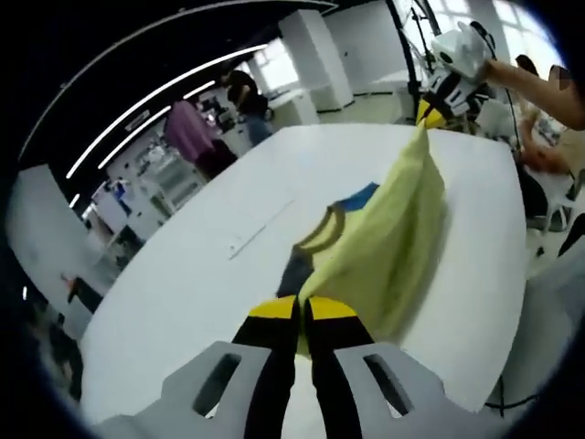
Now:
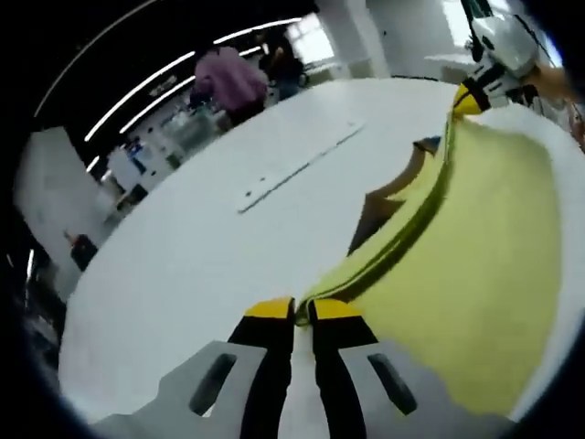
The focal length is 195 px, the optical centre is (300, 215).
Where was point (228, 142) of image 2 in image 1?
[209, 197]
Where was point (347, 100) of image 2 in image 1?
[295, 159]
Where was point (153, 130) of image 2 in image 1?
[129, 165]
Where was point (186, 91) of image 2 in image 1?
[158, 124]
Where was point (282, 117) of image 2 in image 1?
[248, 176]
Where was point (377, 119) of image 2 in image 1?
[310, 183]
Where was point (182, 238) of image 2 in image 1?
[195, 276]
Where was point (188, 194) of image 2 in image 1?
[189, 244]
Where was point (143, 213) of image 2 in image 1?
[149, 257]
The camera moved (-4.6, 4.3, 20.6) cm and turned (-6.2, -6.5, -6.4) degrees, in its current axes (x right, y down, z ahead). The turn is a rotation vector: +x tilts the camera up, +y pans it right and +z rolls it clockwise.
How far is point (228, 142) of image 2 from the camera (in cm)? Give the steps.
In image 1: (209, 197)
Lens distortion: too large to triangulate
Depth ≈ 57.6 cm
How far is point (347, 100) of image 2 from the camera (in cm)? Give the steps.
In image 1: (295, 159)
Lens distortion: too large to triangulate
Depth ≈ 46.7 cm
